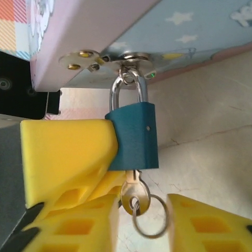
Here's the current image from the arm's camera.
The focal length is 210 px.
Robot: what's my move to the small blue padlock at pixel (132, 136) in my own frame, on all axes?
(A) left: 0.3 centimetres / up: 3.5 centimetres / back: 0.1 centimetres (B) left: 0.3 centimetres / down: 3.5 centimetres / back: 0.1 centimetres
(A)
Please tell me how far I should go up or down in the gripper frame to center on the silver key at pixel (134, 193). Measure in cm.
up: 1.1 centimetres
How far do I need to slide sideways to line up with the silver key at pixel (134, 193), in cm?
left: 0.3 centimetres
